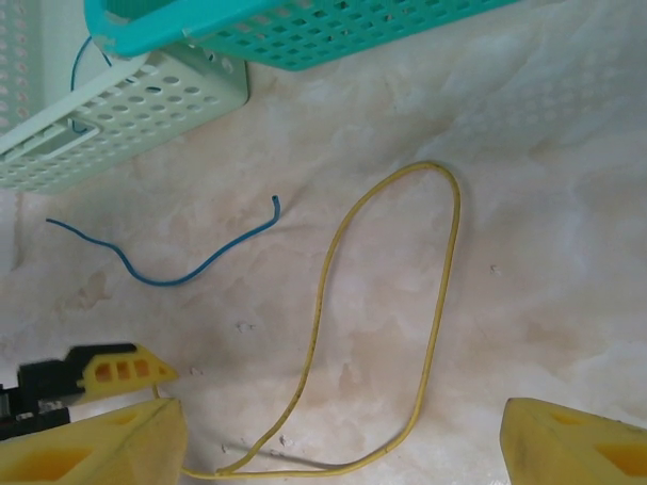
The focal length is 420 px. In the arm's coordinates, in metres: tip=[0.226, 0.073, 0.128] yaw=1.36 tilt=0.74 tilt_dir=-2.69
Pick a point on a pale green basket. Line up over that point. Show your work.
Pale green basket: pixel (140, 118)
Going straight down, the gripper lands at: (466, 358)
Offset right in the picture ≈ -0.186 m
Offset up in the picture ≈ 0.142 m
Picture right, in the arm's axes = (cos(yaw), sin(yaw)) = (cos(1.36), sin(1.36)) = (0.209, 0.978)
Picture up, in the arm's axes = (-sin(yaw), cos(yaw)) = (-0.978, 0.209)
Move = offset right × picture right + offset up × picture up = -0.186 × (0.209, 0.978) + 0.142 × (-0.978, 0.209) = (-0.178, -0.152) m
New position = tip + move = (0.226, 0.073) + (-0.178, -0.152) = (0.048, -0.079) m
Length of the move = √((-0.178)² + (-0.152)²) = 0.234 m
Lined up to begin with (within 0.02 m)? 0.234 ≥ 0.02, so no
